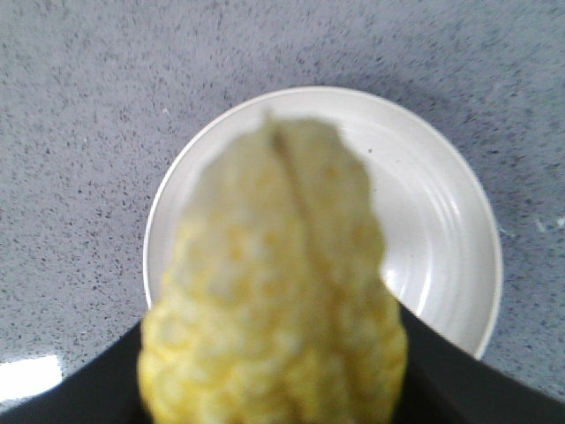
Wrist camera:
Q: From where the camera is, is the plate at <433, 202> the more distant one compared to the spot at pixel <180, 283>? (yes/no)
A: yes
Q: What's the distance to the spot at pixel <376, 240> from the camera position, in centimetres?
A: 8
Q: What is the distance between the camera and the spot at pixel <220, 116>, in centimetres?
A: 28
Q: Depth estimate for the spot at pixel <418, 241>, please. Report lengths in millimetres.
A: 258
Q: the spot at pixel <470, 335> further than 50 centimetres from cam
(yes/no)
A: no
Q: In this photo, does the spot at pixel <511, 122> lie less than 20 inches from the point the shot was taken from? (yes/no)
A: yes
